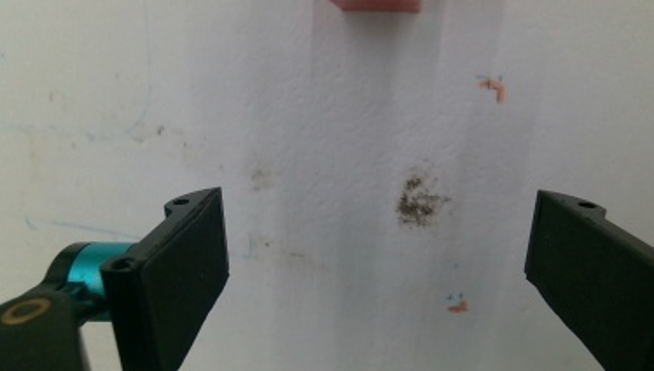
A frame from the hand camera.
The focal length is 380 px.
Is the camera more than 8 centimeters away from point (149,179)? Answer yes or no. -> yes
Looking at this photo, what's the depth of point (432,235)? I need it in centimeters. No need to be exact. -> around 17 centimeters
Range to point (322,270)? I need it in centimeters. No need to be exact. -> around 18 centimeters
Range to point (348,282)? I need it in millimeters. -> around 183 millimeters
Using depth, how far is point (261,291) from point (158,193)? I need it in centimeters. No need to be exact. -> around 7 centimeters
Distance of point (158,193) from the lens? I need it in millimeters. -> around 193 millimeters
